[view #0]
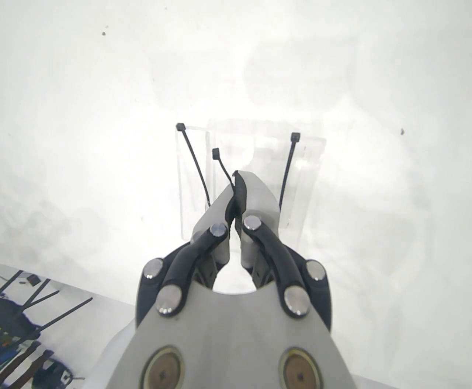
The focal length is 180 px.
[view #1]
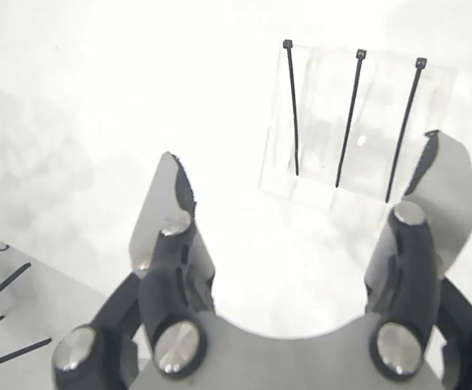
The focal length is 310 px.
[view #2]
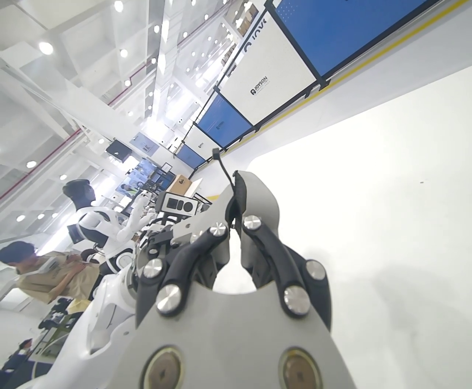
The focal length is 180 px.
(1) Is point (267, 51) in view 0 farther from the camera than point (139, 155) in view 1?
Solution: no
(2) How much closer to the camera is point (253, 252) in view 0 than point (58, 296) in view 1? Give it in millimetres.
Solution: 2035mm
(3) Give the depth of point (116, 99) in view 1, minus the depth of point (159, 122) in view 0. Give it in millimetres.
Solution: 137mm
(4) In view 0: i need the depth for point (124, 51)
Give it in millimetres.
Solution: 138mm
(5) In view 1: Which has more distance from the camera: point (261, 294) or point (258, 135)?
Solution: point (261, 294)
